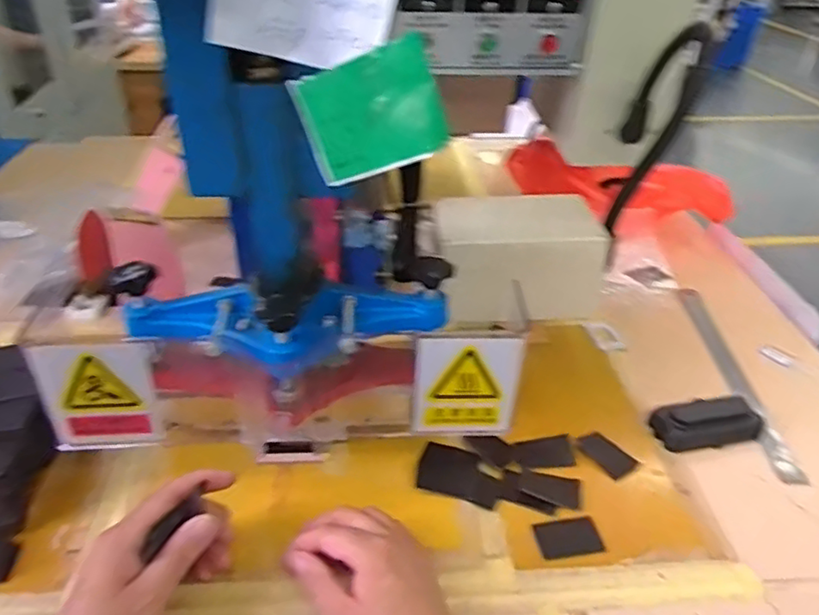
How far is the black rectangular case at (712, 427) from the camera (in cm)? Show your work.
Edges: (651, 430), (760, 417)
Real size ≈ 10.9 cm
Size in the image = √((760 - 651)² + (430 - 417)²) = 110 px
Focal length ≈ 640 px
Depth = focal length · real size / size in the image = 640 · 10.9 / 110 = 63.4 cm
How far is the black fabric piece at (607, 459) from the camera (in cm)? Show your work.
Edges: (583, 435), (629, 473)
Real size ≈ 5.7 cm
Size in the image = √((629 - 583)² + (473 - 435)²) = 60 px
Depth = focal length · real size / size in the image = 640 · 5.7 / 60 = 60.8 cm
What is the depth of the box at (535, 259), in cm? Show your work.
Edges: (433, 237), (608, 237)
Real size ≈ 17.7 cm
Size in the image = 608 - 433 = 175 px
Depth = focal length · real size / size in the image = 640 · 17.7 / 175 = 64.7 cm
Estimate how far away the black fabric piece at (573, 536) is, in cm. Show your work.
Edges: (537, 544), (599, 534)
Real size ≈ 5.3 cm
Size in the image = √((599 - 537)² + (544 - 534)²) = 63 px
Depth = focal length · real size / size in the image = 640 · 5.3 / 63 = 53.8 cm
